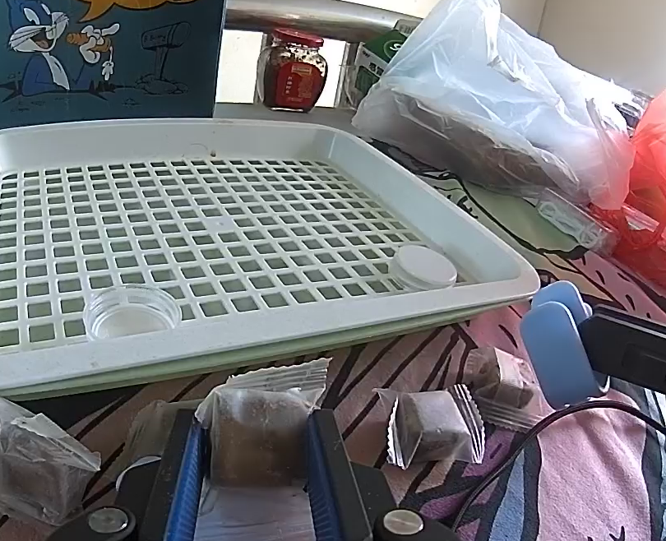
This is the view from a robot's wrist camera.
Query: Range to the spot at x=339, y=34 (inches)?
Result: about 25.5 in
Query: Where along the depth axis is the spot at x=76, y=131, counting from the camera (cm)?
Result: about 32.1 cm
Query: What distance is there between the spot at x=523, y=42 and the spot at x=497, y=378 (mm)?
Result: about 405 mm
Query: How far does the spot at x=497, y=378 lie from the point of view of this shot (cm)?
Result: about 22.5 cm
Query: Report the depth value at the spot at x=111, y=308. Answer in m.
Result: about 0.206 m
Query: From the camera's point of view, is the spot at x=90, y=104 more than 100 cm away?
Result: no
